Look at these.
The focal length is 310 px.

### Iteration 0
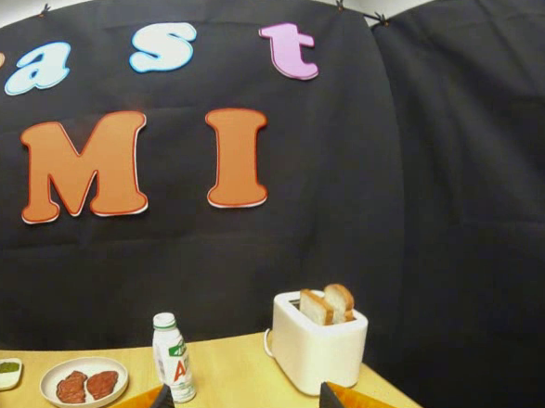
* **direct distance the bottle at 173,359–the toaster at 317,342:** 9.0 inches
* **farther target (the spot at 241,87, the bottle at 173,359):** The spot at 241,87

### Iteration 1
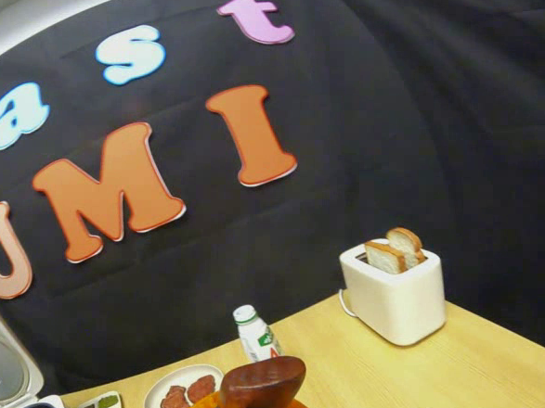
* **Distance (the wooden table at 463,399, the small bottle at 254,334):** 13.9 inches
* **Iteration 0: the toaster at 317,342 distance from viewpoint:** 15.7 inches

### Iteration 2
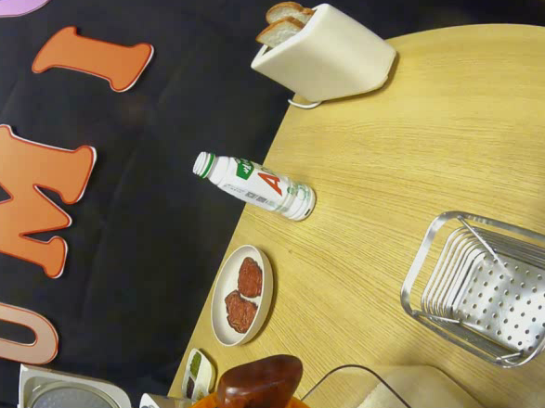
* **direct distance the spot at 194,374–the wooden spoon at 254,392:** 24.8 inches
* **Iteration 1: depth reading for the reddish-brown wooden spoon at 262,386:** 3.2 inches
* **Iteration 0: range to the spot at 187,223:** 28.9 inches

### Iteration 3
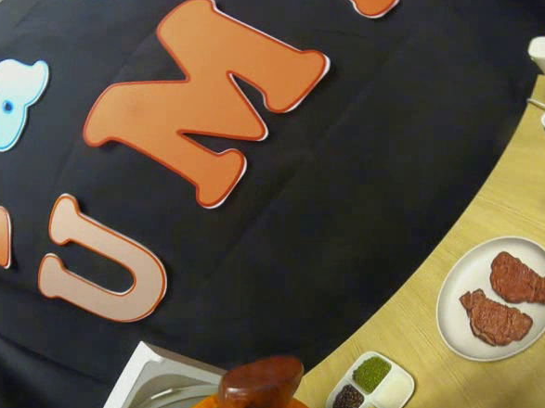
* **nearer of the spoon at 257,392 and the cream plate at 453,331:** The spoon
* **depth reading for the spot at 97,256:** 21.3 inches

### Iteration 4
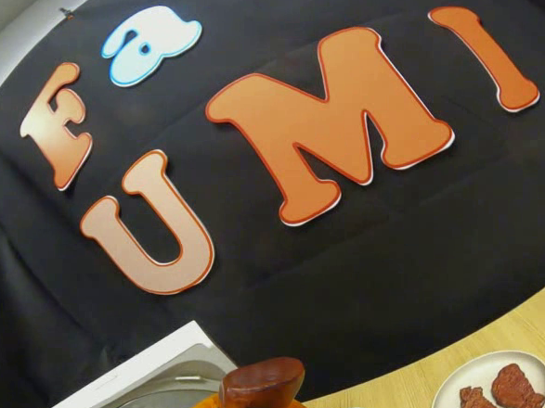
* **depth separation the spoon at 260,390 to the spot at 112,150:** 20.1 inches
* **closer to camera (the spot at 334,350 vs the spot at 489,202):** The spot at 489,202
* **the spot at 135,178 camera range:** 23.0 inches

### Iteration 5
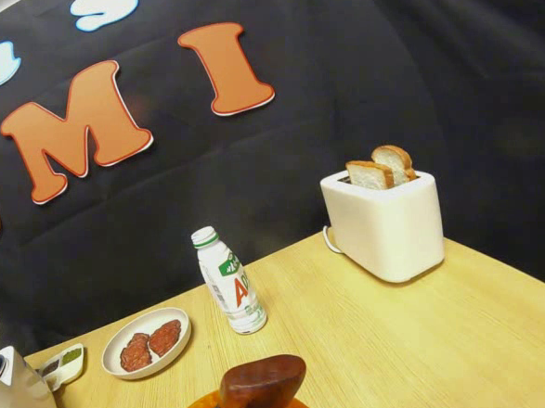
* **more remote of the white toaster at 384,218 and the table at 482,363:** The white toaster
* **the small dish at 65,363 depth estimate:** 17.5 inches
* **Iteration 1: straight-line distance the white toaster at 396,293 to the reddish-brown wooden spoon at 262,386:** 15.5 inches
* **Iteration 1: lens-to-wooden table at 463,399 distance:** 10.3 inches
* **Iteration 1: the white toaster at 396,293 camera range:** 16.2 inches
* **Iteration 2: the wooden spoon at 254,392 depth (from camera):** 3.1 inches
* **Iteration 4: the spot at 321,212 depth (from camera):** 20.2 inches
